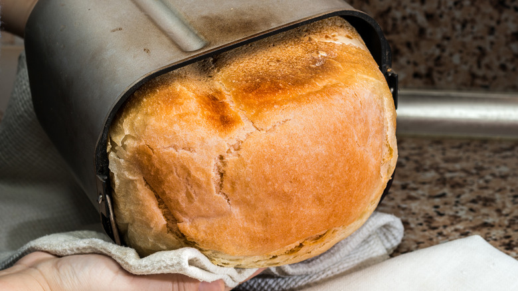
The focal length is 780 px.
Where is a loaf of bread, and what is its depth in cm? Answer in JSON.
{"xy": [257, 150], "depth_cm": 46.4}
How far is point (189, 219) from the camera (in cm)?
47.6
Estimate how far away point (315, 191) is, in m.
0.47
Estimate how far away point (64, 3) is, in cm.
53.5
